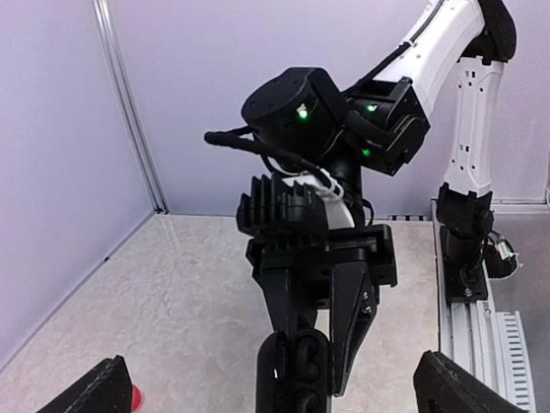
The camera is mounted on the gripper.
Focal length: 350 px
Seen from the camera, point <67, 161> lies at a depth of 68.7 cm.
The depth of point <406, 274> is 55.4 cm.
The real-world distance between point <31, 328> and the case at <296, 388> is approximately 67.0 cm.
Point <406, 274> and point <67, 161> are 73.6 cm apart.
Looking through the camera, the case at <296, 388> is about 17.8 cm away.
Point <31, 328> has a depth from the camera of 57.2 cm.
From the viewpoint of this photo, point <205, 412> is 39.1 cm away.
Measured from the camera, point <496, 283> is 47.9 cm away.
